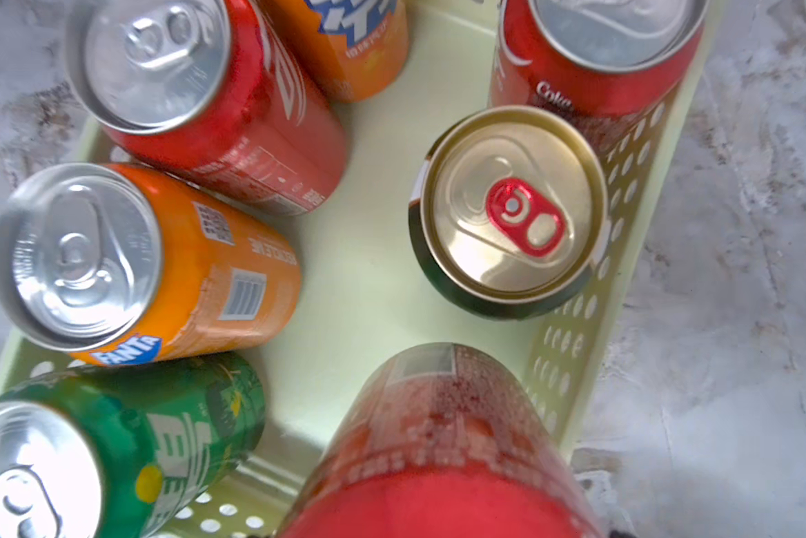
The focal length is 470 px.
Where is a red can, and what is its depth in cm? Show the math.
Pixel: (199, 94)
Edge pixels: (163, 169), (255, 4)
Apparent size = sqrt((255 - 163)**2 + (169 - 4)**2) = 189 px
Real size ~ 5.9 cm
Depth = focal length * real size / apparent size = 470 * 5.9 / 189 = 14.7 cm
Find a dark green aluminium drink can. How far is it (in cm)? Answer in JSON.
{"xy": [66, 472], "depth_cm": 14.2}
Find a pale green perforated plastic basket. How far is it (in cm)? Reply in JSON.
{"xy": [370, 304], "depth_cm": 25.3}
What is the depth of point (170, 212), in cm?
14.9
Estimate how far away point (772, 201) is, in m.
0.245
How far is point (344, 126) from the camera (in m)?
0.255
